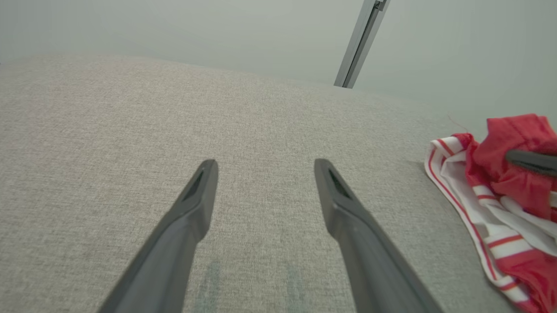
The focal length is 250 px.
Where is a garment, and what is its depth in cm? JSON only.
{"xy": [542, 280], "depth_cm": 15.7}
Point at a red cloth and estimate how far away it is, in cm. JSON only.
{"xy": [522, 182], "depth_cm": 18.4}
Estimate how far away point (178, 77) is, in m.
0.36
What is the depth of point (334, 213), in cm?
8.1
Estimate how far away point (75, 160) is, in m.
0.20
